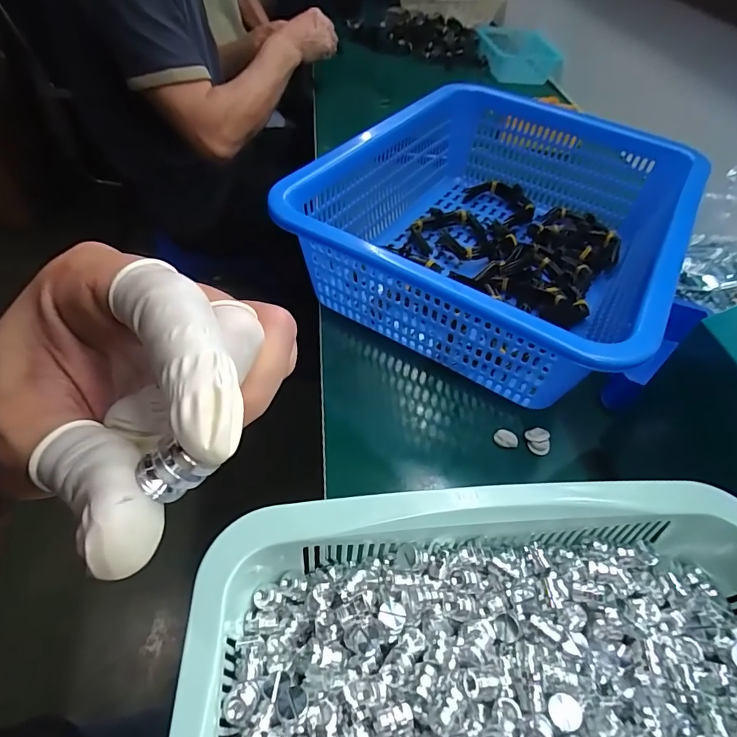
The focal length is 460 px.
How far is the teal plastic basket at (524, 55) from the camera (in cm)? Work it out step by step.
Endpoints: (479, 52), (562, 59)
Physical size ~ 20.5 cm
Apparent size = sqrt((562 - 479)**2 + (59 - 52)**2) = 83 px
Distance from the camera = focal length * physical size / apparent size = 460 * 20.5 / 83 = 113.6 cm
